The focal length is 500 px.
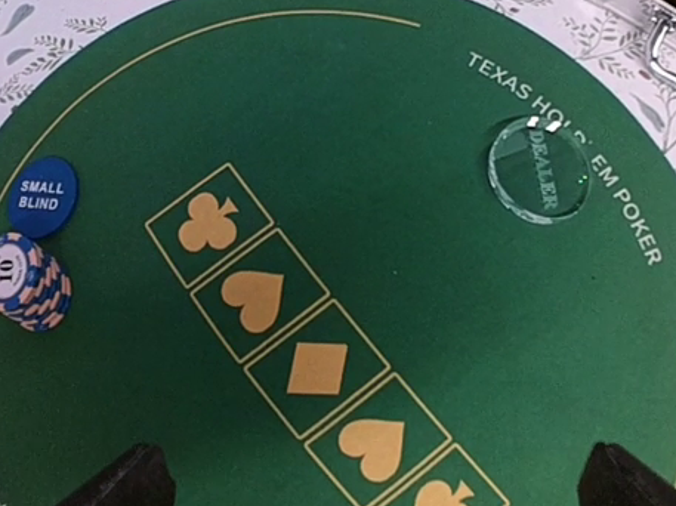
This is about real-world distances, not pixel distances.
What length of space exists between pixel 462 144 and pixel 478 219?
0.143 feet

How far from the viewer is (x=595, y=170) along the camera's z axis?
0.847 feet

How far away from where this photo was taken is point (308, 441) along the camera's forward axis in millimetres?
223

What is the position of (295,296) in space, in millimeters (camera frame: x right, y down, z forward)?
(-21, 21, 241)

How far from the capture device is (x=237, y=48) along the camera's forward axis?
279mm

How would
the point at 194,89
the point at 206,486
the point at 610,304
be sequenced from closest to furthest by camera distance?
1. the point at 206,486
2. the point at 610,304
3. the point at 194,89

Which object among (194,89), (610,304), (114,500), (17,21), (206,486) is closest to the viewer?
(114,500)

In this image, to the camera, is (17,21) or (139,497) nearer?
(139,497)

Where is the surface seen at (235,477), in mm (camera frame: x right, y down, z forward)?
(-49, 105, 219)

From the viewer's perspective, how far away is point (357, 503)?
216mm

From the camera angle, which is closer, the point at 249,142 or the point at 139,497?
the point at 139,497

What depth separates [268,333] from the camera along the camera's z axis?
23.6cm

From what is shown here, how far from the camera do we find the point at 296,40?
11.00 inches

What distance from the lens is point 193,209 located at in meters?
0.25

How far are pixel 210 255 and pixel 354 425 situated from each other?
0.11 meters

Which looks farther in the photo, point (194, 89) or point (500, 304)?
point (194, 89)

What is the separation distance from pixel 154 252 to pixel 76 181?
65 mm

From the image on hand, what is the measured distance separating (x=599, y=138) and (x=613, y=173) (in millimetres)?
23

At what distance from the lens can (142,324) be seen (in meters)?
0.24

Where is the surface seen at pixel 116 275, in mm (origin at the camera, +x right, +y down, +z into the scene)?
(-114, 13, 243)

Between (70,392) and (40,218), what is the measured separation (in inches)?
3.77

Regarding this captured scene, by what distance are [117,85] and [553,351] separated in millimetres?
286

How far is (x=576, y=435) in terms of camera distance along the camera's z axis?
22.2 centimetres
